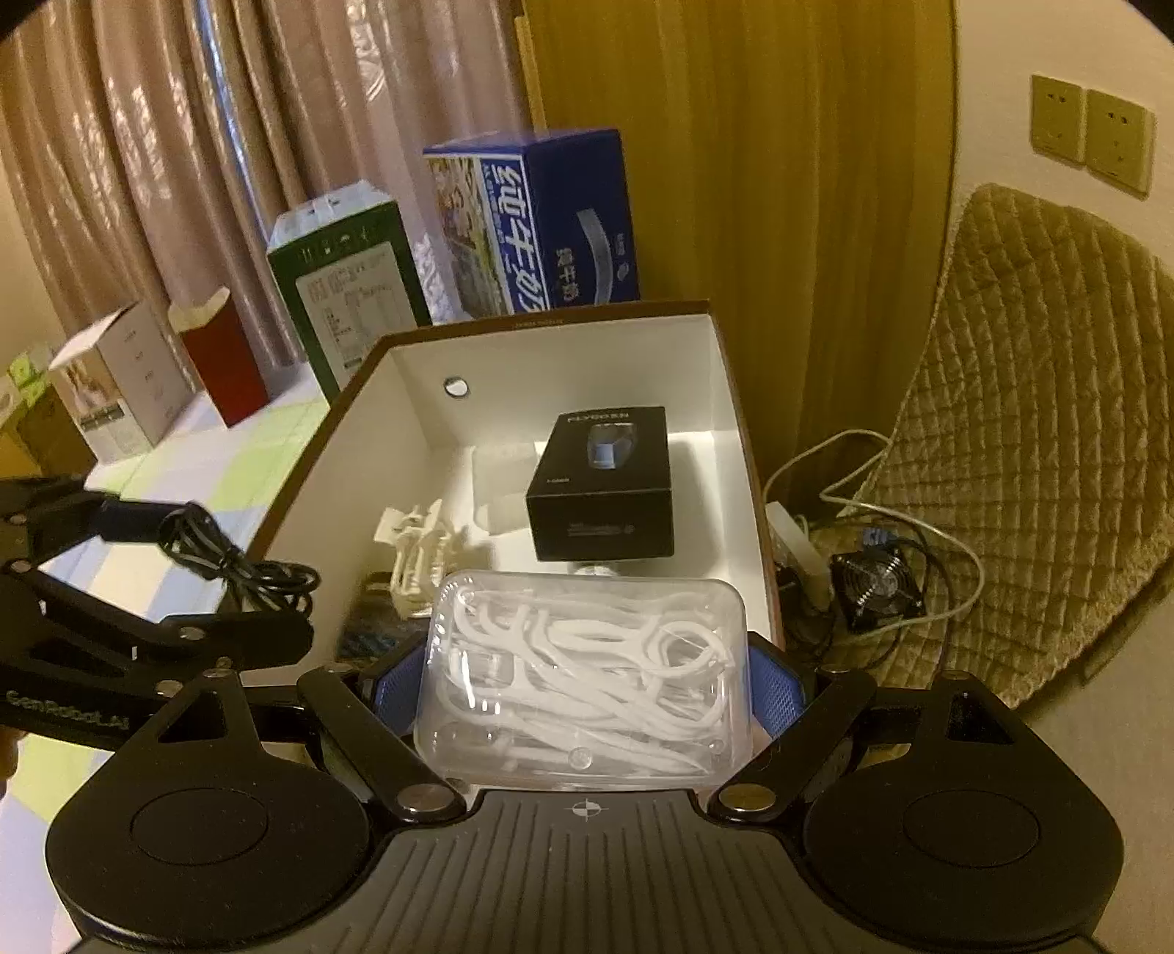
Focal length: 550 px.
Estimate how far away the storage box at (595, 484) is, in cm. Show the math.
True size ≈ 7.7 cm
Opposite edges: (529, 488), (671, 481)
Size in pixels = sqrt((671 - 529)^2 + (488 - 481)^2) = 142 px
Depth = focal length * true size / size in pixels = 550 * 7.7 / 142 = 29.8 cm
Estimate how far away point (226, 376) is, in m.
0.53
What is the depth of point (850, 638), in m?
0.62
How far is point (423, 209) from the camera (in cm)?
117.7
